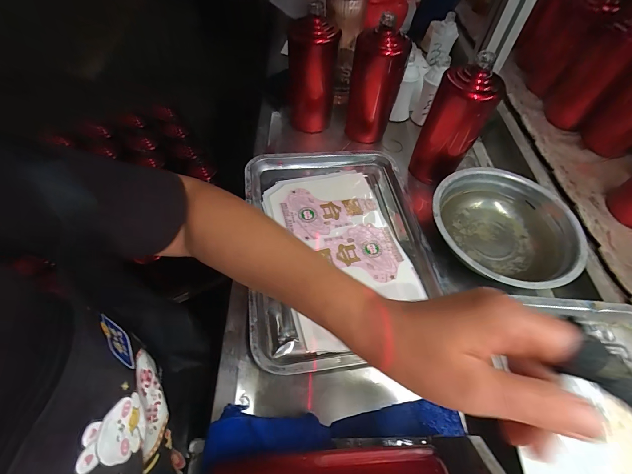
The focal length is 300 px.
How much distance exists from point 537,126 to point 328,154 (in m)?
0.424

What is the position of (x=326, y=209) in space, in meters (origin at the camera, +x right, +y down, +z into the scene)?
(0.017, -0.042, 0.473)

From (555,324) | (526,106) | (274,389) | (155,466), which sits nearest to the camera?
(555,324)

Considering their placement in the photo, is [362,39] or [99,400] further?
[362,39]

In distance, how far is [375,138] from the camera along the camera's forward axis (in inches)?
23.00

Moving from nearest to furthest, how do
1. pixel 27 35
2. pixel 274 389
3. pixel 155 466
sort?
pixel 155 466 → pixel 274 389 → pixel 27 35

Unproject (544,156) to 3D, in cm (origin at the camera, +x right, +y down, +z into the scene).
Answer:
(40.6, -14.3, 53.9)

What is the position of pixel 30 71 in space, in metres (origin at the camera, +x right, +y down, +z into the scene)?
(-0.811, -0.471, 0.860)

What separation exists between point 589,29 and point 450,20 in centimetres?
25.0

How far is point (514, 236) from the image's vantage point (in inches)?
18.44

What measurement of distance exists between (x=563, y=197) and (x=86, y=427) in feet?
2.094

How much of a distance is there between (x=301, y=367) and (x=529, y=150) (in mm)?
538

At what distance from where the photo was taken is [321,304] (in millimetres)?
208

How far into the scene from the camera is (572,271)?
1.248 ft

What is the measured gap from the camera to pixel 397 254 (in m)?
0.439

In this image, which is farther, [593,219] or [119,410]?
[593,219]

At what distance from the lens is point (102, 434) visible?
0.191m

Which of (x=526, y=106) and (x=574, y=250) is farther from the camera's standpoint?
(x=526, y=106)

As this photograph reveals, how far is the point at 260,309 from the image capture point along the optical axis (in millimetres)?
374

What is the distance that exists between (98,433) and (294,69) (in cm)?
64.6

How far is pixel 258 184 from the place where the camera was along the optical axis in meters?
0.499

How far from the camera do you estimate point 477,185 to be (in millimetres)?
484

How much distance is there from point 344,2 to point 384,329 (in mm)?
561
